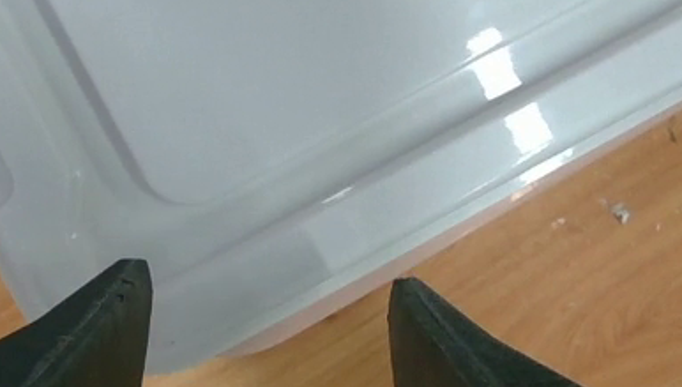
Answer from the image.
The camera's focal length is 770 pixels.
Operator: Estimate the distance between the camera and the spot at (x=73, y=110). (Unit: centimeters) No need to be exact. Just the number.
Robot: 17
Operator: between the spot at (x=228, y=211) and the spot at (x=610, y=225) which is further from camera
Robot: spot at (x=610, y=225)
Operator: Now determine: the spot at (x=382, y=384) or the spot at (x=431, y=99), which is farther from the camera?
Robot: spot at (x=382, y=384)
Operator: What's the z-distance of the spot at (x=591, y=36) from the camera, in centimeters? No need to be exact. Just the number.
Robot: 18
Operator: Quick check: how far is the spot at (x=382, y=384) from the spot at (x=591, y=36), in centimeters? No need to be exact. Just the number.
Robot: 22
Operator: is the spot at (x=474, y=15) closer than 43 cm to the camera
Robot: Yes.
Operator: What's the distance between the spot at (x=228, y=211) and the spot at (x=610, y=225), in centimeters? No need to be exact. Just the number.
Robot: 25
